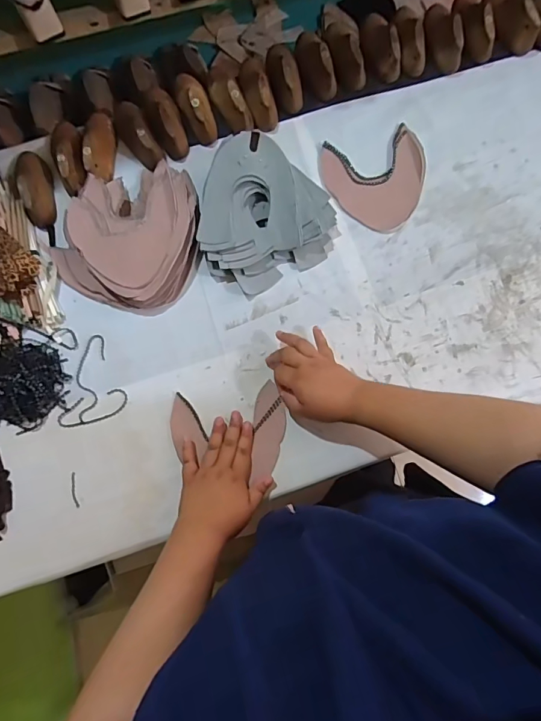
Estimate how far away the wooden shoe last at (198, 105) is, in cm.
70.8
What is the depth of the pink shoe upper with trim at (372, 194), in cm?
69.7
